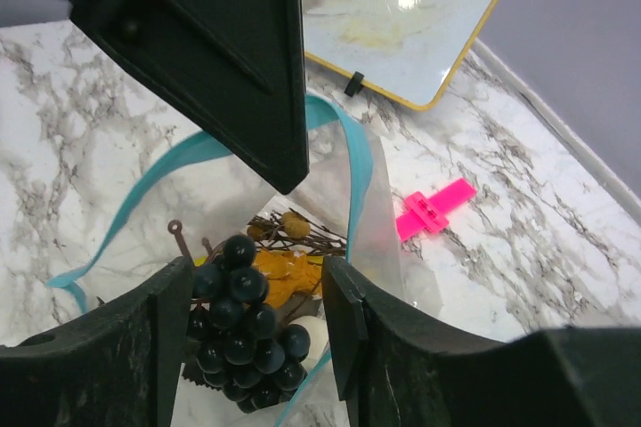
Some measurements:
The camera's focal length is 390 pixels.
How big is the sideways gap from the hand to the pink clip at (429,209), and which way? right 17.4 centimeters
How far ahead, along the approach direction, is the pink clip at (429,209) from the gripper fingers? around 18.8 centimeters
